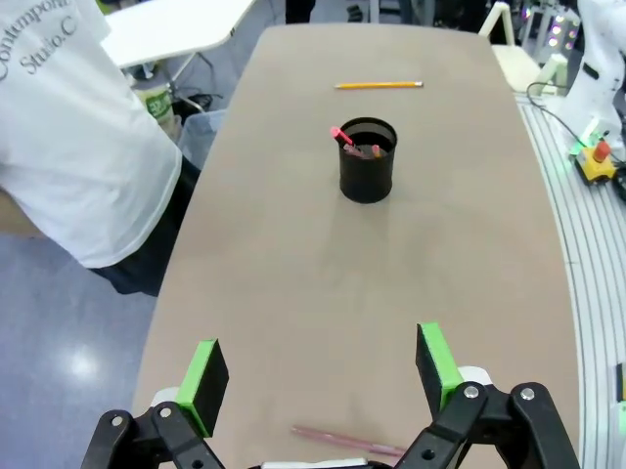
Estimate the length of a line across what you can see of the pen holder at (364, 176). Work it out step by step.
Real size ≈ 12.6 cm
Opposite edges: (368, 117), (368, 202)
Size in pixels = 202 − 117 = 85 px
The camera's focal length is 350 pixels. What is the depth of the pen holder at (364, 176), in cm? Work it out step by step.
Depth = focal length × real size ÷ size in pixels = 350 × 12.6 ÷ 85 = 51.9 cm
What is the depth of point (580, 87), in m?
0.64
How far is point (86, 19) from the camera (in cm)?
49.6
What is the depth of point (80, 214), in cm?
56.0
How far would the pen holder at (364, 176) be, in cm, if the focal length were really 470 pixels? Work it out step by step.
Depth = focal length × real size ÷ size in pixels = 470 × 12.6 ÷ 85 = 69.7 cm
